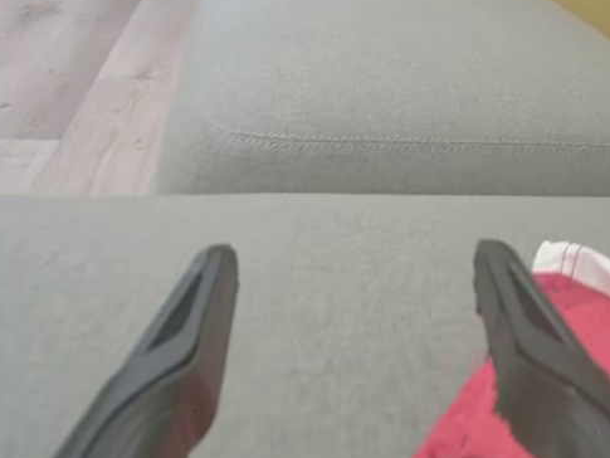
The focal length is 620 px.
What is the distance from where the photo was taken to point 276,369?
24.2 centimetres

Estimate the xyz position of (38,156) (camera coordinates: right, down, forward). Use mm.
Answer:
(-475, -131, 1126)

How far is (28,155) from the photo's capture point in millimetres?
1124

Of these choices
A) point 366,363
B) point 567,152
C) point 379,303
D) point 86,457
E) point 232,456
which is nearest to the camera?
point 86,457

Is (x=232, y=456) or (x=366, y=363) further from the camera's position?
(x=366, y=363)

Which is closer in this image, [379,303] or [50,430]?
[50,430]

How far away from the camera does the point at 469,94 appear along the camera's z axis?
556 millimetres

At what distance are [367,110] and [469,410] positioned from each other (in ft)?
1.187

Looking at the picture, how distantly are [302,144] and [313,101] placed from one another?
4.8cm

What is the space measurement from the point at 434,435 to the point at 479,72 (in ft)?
1.503

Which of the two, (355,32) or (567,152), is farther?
(355,32)

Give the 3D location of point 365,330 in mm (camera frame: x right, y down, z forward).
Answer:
(26, 43, 261)

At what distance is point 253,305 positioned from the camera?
27.5 centimetres

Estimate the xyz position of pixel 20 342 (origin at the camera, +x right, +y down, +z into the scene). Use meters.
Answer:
(-0.114, 0.046, 0.255)

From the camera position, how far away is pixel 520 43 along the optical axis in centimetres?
65.8

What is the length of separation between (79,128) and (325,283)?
104.8 cm

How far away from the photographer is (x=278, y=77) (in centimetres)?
56.5

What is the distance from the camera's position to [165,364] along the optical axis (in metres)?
0.077

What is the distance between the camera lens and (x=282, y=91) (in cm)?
54.8

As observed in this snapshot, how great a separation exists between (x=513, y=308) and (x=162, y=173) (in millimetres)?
516

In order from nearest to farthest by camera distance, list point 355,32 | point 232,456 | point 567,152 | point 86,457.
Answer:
point 86,457
point 232,456
point 567,152
point 355,32

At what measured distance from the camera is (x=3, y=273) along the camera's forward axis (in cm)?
29.3

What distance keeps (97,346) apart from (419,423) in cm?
13.0
